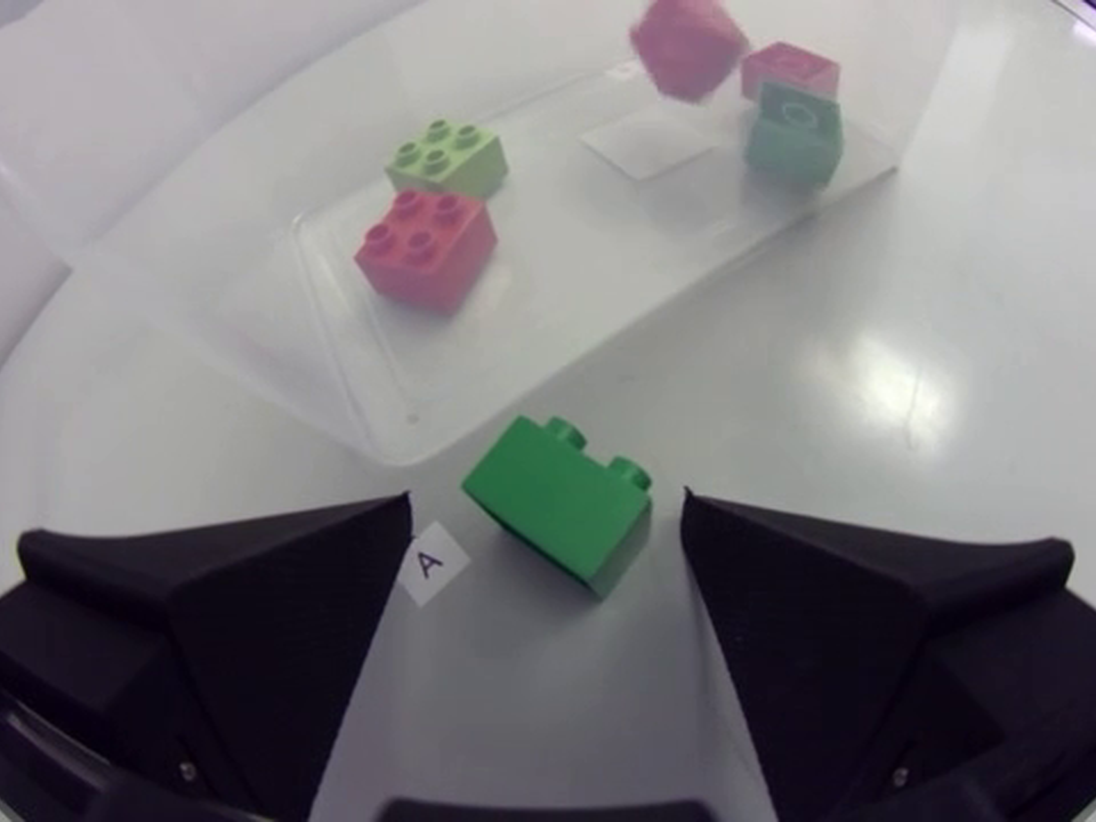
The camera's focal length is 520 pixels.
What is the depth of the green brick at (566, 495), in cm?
9.1
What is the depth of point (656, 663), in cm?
9.8
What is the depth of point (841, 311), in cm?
13.3
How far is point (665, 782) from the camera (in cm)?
8.3
